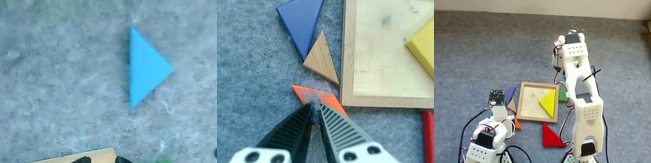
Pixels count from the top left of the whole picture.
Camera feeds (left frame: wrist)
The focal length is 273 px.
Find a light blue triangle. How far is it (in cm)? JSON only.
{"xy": [147, 69], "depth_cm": 15.2}
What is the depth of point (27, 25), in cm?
15.5
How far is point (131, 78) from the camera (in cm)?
15.4
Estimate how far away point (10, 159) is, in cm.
18.8
